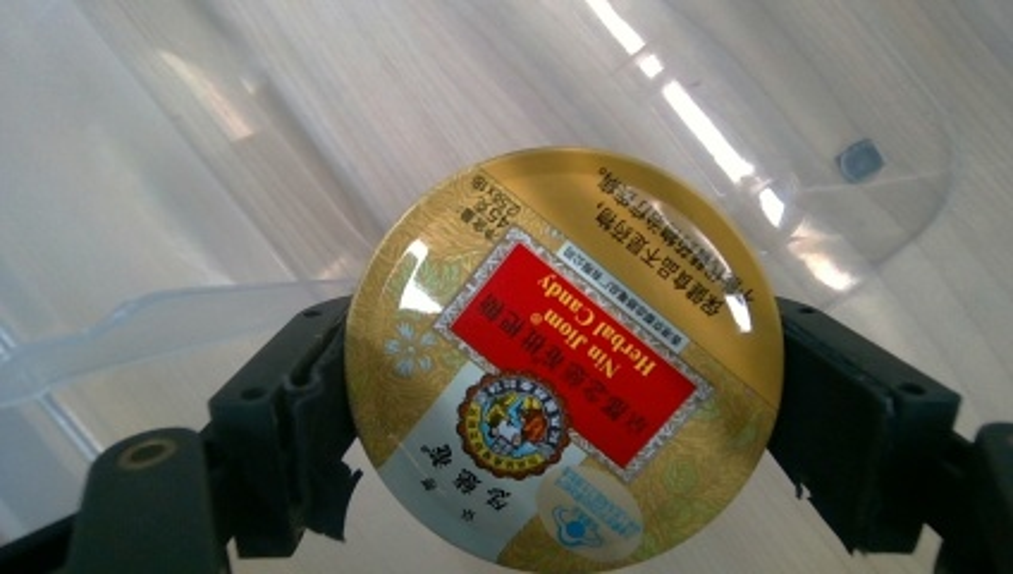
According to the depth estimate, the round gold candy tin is 7 centimetres from the camera.
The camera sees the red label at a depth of 7 centimetres.
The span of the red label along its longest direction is 3 centimetres.
